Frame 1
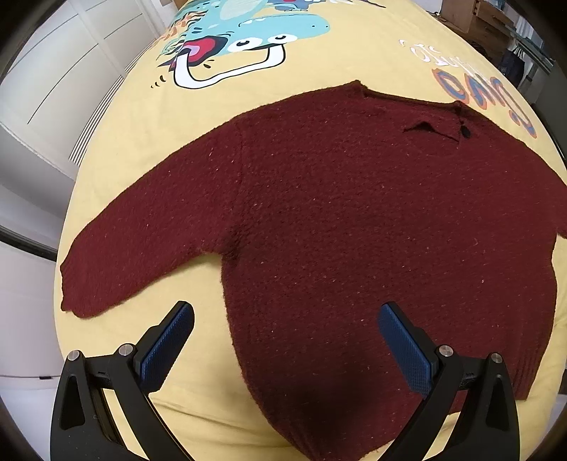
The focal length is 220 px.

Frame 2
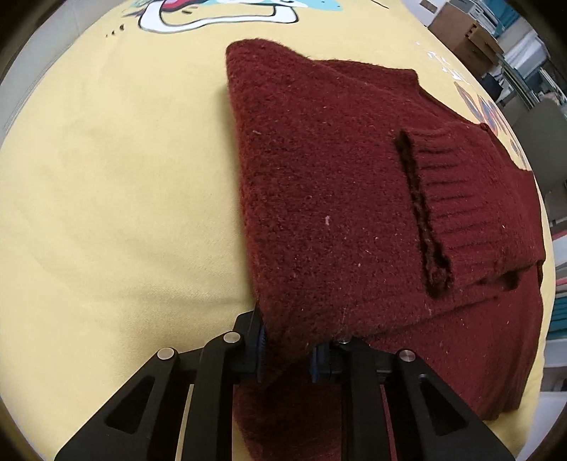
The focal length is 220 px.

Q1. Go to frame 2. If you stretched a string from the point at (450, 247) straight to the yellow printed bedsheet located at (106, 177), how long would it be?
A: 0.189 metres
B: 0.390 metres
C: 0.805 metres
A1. A

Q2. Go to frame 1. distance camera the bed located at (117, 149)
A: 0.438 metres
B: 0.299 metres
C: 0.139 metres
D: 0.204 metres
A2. B

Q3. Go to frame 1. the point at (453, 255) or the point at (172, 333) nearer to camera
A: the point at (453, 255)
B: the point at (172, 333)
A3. B

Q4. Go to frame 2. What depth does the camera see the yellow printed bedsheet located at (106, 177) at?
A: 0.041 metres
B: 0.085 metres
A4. B

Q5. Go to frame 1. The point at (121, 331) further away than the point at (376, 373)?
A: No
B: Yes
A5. B

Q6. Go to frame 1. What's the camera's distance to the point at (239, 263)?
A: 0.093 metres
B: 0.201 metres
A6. B

